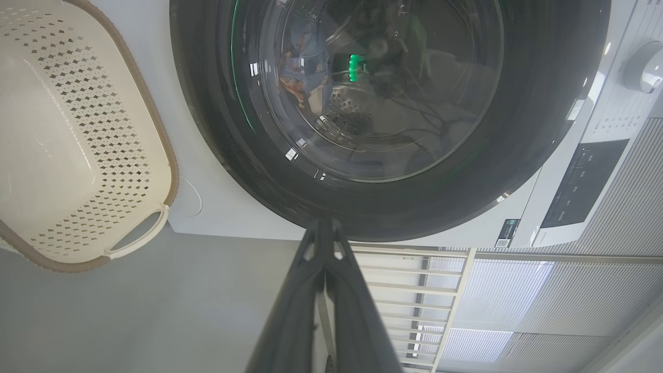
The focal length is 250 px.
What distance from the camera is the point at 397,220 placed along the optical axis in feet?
1.19

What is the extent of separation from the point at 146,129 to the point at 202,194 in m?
0.14

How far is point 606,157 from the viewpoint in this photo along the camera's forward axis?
1.066 feet

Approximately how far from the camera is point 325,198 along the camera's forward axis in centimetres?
37.0

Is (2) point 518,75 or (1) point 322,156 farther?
(1) point 322,156

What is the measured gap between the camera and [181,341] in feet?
1.86

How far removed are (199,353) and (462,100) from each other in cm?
79.7

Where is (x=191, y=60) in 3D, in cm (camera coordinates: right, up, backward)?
(-16.4, 14.2, -28.9)

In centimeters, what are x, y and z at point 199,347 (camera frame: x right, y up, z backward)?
(-33.6, -42.3, -62.8)

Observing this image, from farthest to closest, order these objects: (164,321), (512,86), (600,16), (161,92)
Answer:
(164,321) → (161,92) → (512,86) → (600,16)

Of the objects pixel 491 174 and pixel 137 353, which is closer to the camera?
pixel 491 174

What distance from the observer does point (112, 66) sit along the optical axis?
317 mm

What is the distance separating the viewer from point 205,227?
1.654 feet

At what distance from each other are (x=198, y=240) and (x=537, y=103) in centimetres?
70.6

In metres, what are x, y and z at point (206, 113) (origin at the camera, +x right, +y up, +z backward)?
(-0.158, 0.086, -0.317)

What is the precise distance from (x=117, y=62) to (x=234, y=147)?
189 mm

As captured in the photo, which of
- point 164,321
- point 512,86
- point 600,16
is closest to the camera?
point 600,16

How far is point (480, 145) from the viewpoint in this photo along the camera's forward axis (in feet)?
1.02

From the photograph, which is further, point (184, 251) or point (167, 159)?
point (184, 251)

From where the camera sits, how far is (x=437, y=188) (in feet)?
1.13

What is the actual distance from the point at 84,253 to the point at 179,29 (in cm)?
28.9

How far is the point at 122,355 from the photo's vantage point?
0.42m

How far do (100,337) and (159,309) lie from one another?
12.4cm
